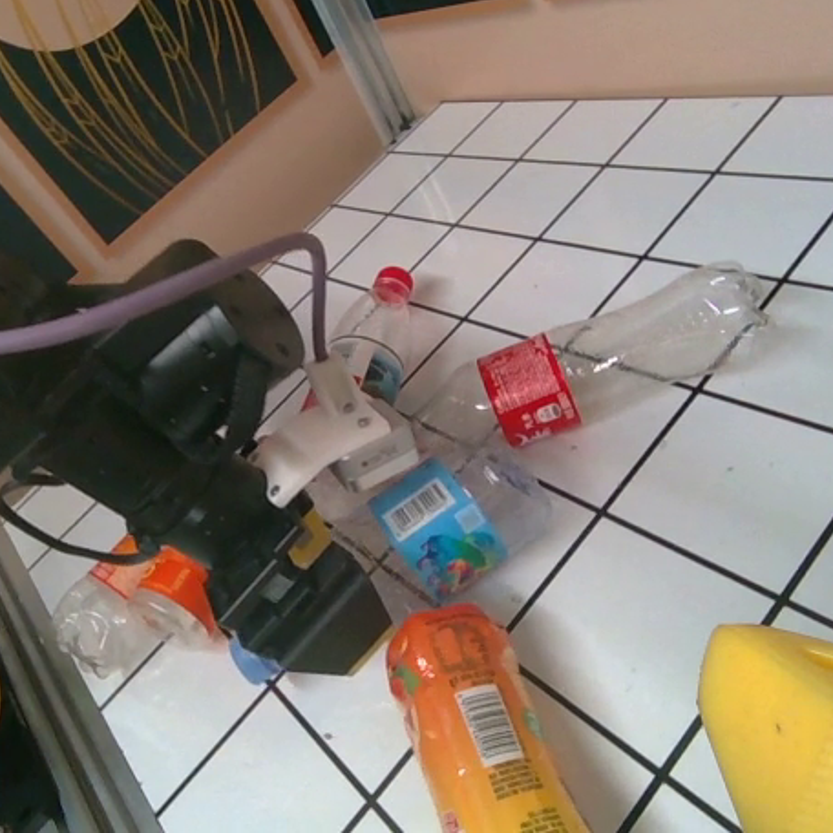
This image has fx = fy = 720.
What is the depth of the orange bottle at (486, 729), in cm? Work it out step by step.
True size: about 5.2 cm
Opposite edges: (419, 757), (530, 711)
Apparent size = sqrt((530 - 419)^2 + (757 - 711)^2) = 120 px
Distance from the camera = focal length * true size / apparent size = 720 * 5.2 / 120 = 31.2 cm
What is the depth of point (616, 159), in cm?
63.1
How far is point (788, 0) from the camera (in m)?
0.53
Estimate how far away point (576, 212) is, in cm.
60.9
